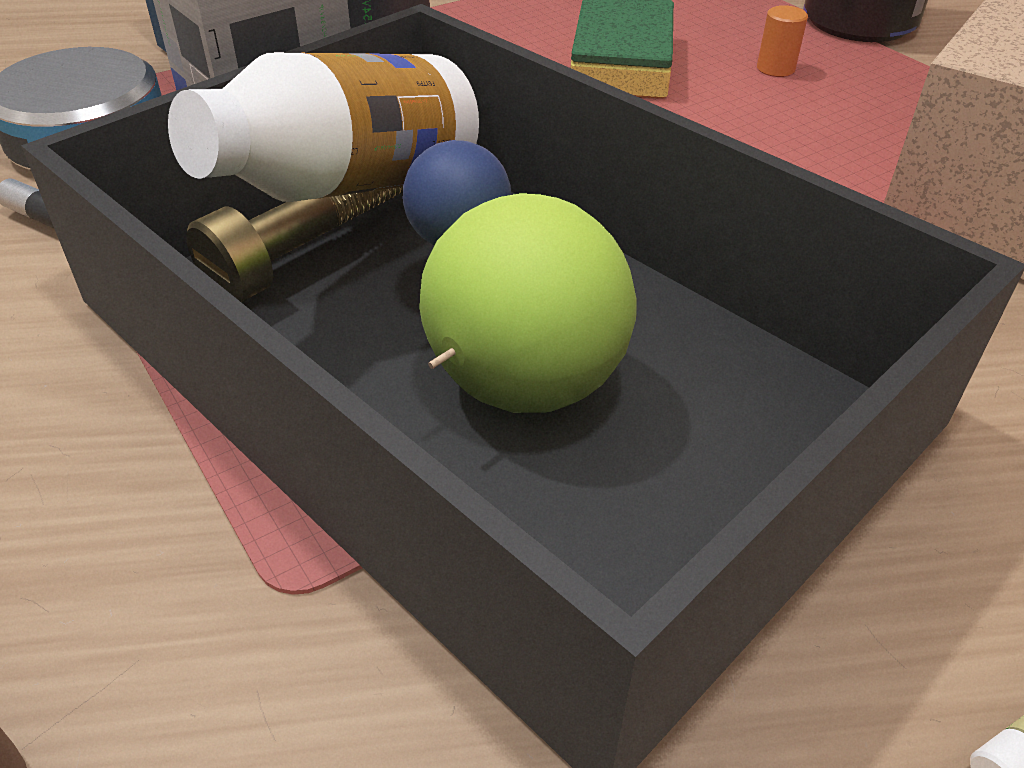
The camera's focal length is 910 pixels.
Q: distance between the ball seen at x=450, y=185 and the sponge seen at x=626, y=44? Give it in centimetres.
about 24.9 centimetres
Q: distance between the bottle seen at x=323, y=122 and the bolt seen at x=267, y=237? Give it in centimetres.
about 7.4 centimetres
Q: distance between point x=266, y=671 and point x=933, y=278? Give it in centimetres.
about 25.5 centimetres
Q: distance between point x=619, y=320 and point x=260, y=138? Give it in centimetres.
about 14.2 centimetres
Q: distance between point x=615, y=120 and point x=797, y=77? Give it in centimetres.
about 23.4 centimetres
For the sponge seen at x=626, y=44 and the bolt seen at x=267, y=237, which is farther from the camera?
the sponge
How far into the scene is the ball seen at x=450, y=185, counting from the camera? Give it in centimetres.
about 33.9 centimetres
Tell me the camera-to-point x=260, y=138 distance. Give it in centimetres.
about 32.3 centimetres
